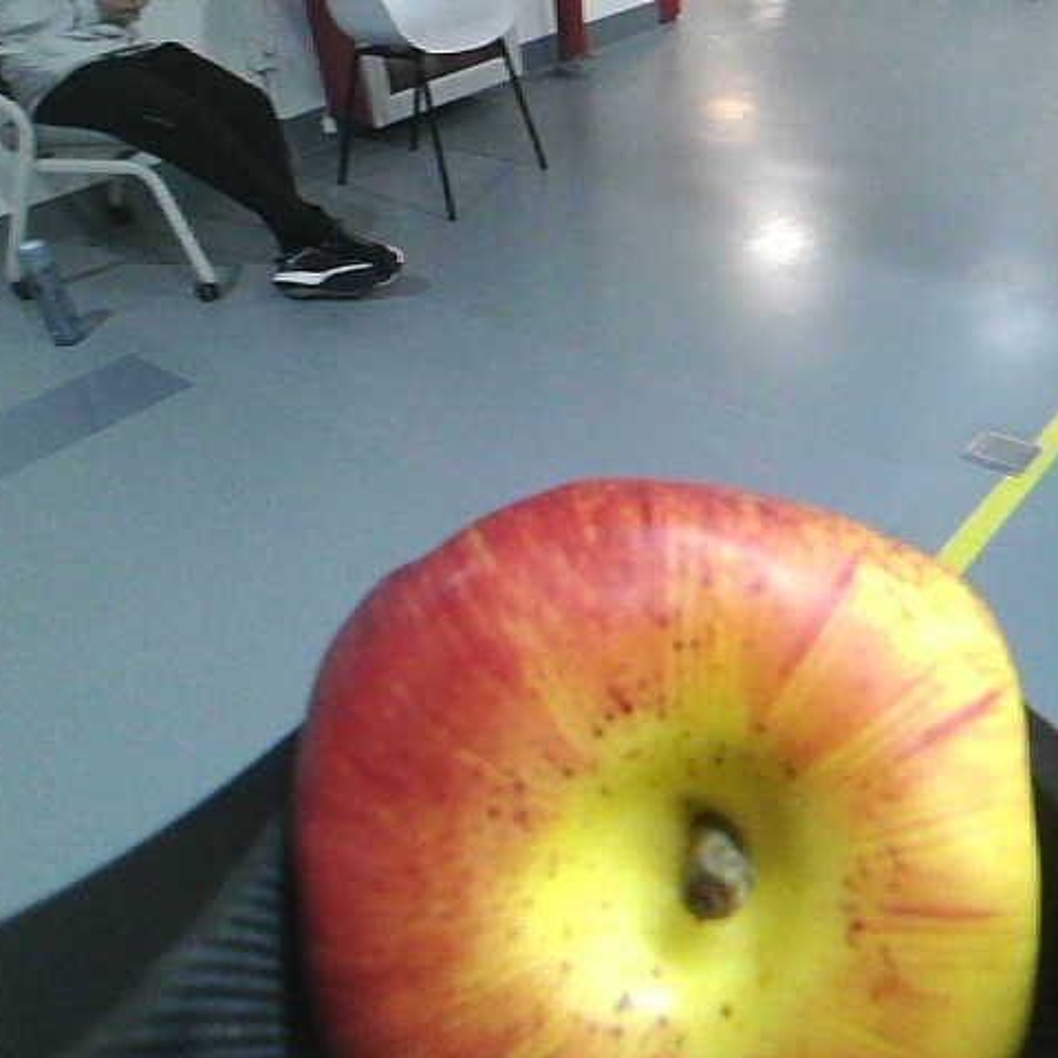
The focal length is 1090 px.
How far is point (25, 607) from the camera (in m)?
1.854
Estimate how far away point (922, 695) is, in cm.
9.4
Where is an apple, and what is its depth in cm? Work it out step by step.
Pixel: (662, 781)
Opposite edges: (298, 768), (1028, 768)
Apparent size = 1028 - 298 = 730 px
Physical size ≈ 6.3 cm
Depth = focal length * physical size / apparent size = 1090 * 6.3 / 730 = 9.4 cm
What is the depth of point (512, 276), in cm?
285.1
